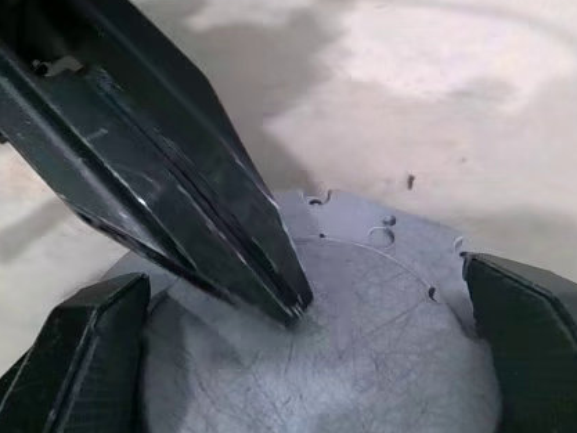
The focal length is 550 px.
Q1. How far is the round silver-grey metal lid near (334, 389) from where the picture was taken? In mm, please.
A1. 87

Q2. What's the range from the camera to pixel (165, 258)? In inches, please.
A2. 3

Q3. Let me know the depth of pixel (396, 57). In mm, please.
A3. 208

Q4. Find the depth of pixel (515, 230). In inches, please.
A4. 6

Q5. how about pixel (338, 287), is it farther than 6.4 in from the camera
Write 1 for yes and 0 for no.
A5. 0

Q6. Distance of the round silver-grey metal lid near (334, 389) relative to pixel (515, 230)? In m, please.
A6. 0.09

